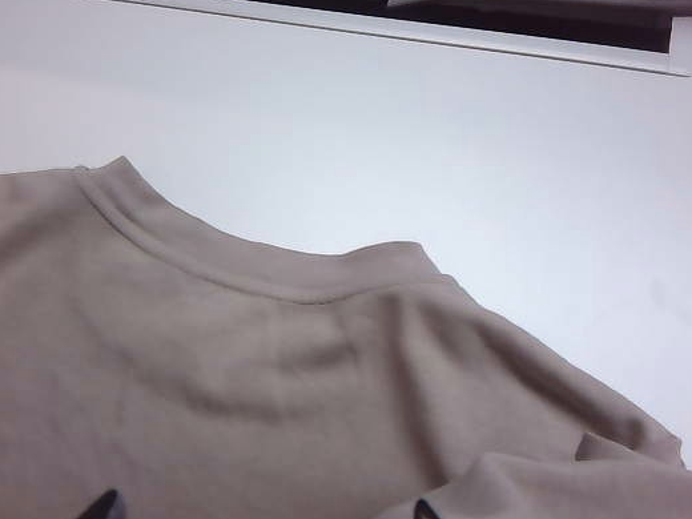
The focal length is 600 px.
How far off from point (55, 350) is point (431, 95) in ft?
0.767

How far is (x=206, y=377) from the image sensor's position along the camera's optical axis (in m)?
0.271

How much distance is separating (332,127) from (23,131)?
18.4 centimetres

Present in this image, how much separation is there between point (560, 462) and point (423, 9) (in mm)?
261

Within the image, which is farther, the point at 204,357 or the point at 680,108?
the point at 680,108

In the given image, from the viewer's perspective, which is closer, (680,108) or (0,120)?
(680,108)

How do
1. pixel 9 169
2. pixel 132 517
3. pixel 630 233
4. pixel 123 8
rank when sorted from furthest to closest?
1. pixel 123 8
2. pixel 9 169
3. pixel 630 233
4. pixel 132 517

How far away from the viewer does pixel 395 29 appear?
0.359 meters

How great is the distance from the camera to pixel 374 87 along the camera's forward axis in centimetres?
34.1

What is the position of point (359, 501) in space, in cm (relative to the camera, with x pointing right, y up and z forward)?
(0.6, -9.7, 24.3)

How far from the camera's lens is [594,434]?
0.800 feet

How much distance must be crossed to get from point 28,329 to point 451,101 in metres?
0.246

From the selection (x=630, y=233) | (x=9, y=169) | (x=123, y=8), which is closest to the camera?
(x=630, y=233)

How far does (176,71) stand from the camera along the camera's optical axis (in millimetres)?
362

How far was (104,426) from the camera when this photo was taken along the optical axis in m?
0.266

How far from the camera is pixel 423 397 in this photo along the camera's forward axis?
25.0 cm

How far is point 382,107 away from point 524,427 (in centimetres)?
18.2

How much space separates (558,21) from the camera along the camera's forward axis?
34.9cm

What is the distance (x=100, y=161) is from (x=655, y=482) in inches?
11.88

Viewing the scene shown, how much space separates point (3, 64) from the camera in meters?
0.379

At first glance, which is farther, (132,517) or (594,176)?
(594,176)

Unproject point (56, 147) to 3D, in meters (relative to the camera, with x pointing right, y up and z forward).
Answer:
(-0.166, 0.065, 0.343)

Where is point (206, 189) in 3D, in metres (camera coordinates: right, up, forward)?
(-0.074, 0.037, 0.319)
